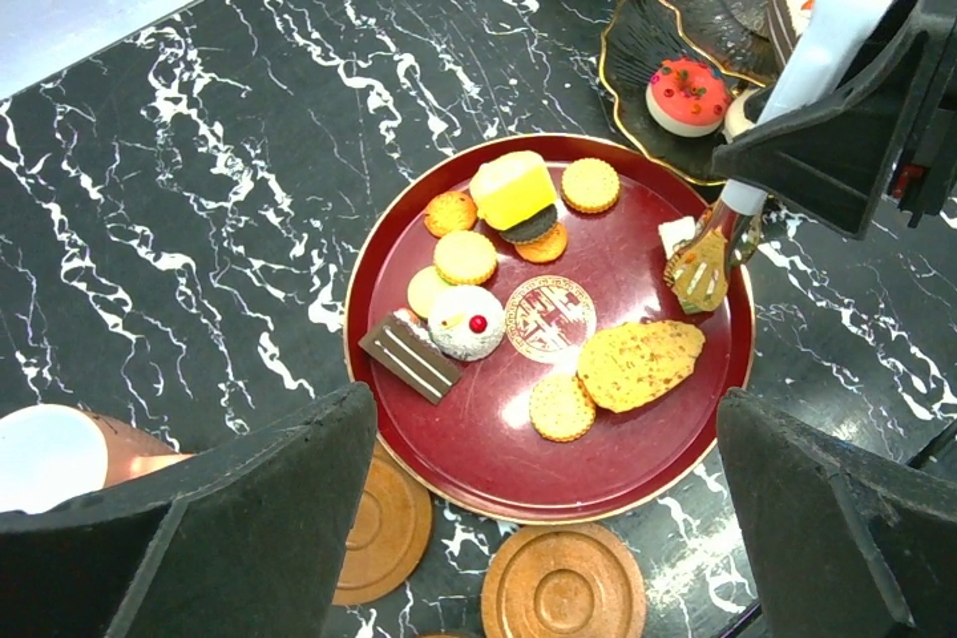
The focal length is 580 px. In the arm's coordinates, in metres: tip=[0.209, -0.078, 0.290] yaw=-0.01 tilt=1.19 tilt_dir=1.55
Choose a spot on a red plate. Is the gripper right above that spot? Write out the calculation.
Red plate: at (463, 441)
Going straight down, the gripper lands at: (538, 467)
Offset right in the image ≈ -0.054 m
Offset up in the image ≈ 0.017 m
Image right, in the arm's axes = (cos(yaw), sin(yaw)) = (cos(-0.01), sin(-0.01)) = (1.000, -0.010)
Image up, in the arm's axes = (-sin(yaw), cos(yaw)) = (0.010, 1.000)
Move = offset right * image right + offset up * image up = -0.054 * (1.000, -0.010) + 0.017 * (0.010, 1.000) = (-0.054, 0.018) m
New position = tip + move = (0.209, -0.078) + (-0.054, 0.018) = (0.155, -0.060) m
Distance to move = sqrt((-0.054)^2 + 0.018^2) = 0.057 m
Lined up (within 0.02 m)? 0.057 >= 0.02, so no
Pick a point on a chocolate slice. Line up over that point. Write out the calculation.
Chocolate slice: at (392, 342)
Going straight down, the gripper lands at: (538, 467)
Offset right in the image ≈ -0.101 m
Offset up in the image ≈ 0.081 m
Image right, in the arm's axes = (cos(yaw), sin(yaw)) = (cos(-0.01), sin(-0.01)) = (1.000, -0.010)
Image up, in the arm's axes = (-sin(yaw), cos(yaw)) = (0.010, 1.000)
Move = offset right * image right + offset up * image up = -0.101 * (1.000, -0.010) + 0.081 * (0.010, 1.000) = (-0.100, 0.082) m
New position = tip + move = (0.209, -0.078) + (-0.100, 0.082) = (0.109, 0.004) m
Distance to move = sqrt((-0.100)^2 + 0.082^2) = 0.129 m
Lined up to begin with (within 0.02 m)? 0.129 >= 0.02, so no
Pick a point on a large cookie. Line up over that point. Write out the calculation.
Large cookie: at (639, 355)
Going straight down, the gripper lands at: (538, 467)
Offset right in the image ≈ 0.072 m
Offset up in the image ≈ 0.077 m
Image right, in the arm's axes = (cos(yaw), sin(yaw)) = (cos(-0.01), sin(-0.01)) = (1.000, -0.010)
Image up, in the arm's axes = (-sin(yaw), cos(yaw)) = (0.010, 1.000)
Move = offset right * image right + offset up * image up = 0.072 * (1.000, -0.010) + 0.077 * (0.010, 1.000) = (0.073, 0.076) m
New position = tip + move = (0.209, -0.078) + (0.073, 0.076) = (0.282, -0.002) m
Distance to move = sqrt(0.073^2 + 0.076^2) = 0.105 m
Lined up to begin with (within 0.02 m)? 0.105 >= 0.02, so no
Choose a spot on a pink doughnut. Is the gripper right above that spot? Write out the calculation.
Pink doughnut: at (686, 93)
Going straight down, the gripper lands at: (538, 467)
Offset right in the image ≈ 0.117 m
Offset up in the image ≈ 0.292 m
Image right, in the arm's axes = (cos(yaw), sin(yaw)) = (cos(-0.01), sin(-0.01)) = (1.000, -0.010)
Image up, in the arm's axes = (-sin(yaw), cos(yaw)) = (0.010, 1.000)
Move = offset right * image right + offset up * image up = 0.117 * (1.000, -0.010) + 0.292 * (0.010, 1.000) = (0.120, 0.291) m
New position = tip + move = (0.209, -0.078) + (0.120, 0.291) = (0.329, 0.213) m
Distance to move = sqrt(0.120^2 + 0.291^2) = 0.315 m
Lined up (within 0.02 m)? 0.315 >= 0.02, so no
